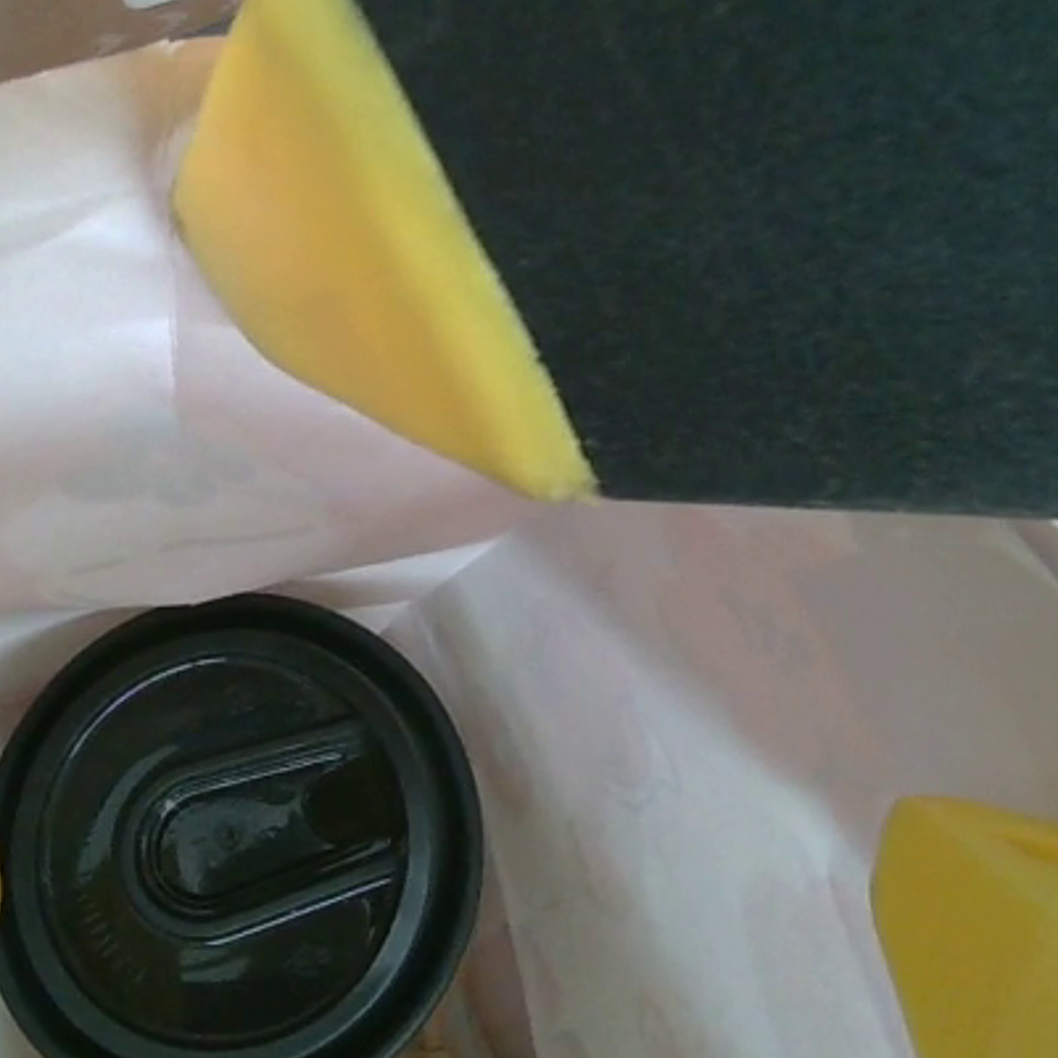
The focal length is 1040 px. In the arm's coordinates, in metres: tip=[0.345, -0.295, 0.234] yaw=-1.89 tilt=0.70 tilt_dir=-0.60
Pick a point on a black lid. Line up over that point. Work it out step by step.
Black lid: pixel (241, 737)
Where the gripper would land: (340, 782)
Offset right in the picture: about -0.015 m
Offset up in the picture: about 0.008 m
Picture right, in the arm's axes = (cos(yaw), sin(yaw)) = (cos(-1.89), sin(-1.89)) = (-0.314, -0.949)
Picture up, in the arm's axes = (-sin(yaw), cos(yaw)) = (0.949, -0.314)
Move = offset right * picture right + offset up * picture up = -0.015 * (-0.314, -0.949) + 0.008 * (0.949, -0.314) = (0.012, 0.012) m
New position = tip + move = (0.345, -0.295) + (0.012, 0.012) = (0.357, -0.283) m
Distance to move = sqrt(0.012^2 + 0.012^2) = 0.017 m
Already lined up (within 0.02 m)? 0.017 < 0.02, so yes
